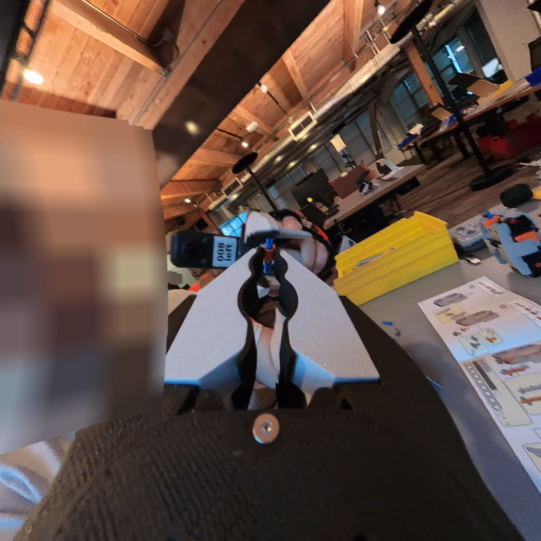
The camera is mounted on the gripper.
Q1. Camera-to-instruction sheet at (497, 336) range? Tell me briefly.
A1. Depth: 31.2 centimeters.

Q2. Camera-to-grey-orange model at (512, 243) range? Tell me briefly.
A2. Depth: 36.2 centimeters.

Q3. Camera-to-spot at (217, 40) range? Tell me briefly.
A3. Depth: 243.1 centimeters.

